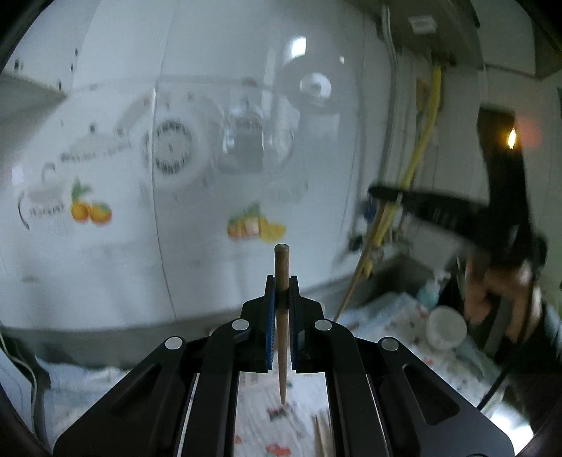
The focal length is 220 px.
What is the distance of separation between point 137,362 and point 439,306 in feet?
2.402

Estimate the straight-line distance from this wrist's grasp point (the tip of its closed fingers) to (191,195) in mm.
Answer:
188

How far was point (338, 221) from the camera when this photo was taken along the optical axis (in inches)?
16.31

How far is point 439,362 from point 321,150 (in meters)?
0.552

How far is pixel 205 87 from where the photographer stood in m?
0.211

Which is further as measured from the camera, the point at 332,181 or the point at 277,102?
the point at 332,181

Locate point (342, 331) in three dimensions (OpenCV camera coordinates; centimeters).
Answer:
(2.4, 4.1, 7.6)

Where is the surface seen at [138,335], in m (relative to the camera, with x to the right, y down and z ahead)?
(-0.241, 0.180, 0.269)

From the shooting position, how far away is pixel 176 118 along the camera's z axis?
21.1 centimetres

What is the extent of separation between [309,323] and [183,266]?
0.837ft

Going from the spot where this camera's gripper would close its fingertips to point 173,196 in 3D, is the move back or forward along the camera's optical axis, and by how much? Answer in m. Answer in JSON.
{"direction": "forward", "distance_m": 0.115}

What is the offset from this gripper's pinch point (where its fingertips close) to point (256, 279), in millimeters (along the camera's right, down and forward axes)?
(-45, 55, 234)

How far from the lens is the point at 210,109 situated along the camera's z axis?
0.745 ft

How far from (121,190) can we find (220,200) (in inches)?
5.29

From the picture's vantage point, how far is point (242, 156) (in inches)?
10.72

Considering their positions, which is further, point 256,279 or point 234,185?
point 256,279

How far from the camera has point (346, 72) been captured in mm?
293

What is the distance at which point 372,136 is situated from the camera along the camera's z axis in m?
0.376

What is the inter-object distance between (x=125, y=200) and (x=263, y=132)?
201 millimetres

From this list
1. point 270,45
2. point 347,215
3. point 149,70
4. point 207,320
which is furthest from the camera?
point 347,215

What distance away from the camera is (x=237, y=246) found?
0.322m

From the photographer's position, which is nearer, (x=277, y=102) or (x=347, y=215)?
(x=277, y=102)

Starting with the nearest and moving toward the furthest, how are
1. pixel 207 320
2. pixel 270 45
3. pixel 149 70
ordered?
1. pixel 149 70
2. pixel 270 45
3. pixel 207 320

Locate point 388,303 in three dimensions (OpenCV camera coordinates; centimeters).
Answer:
(29.1, 21.1, 52.0)

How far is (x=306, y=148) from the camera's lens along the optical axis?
0.316 metres

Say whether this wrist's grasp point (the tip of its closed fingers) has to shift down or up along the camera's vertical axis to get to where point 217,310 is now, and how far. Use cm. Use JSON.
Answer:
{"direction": "down", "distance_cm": 11.0}

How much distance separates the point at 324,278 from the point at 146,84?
47.3cm
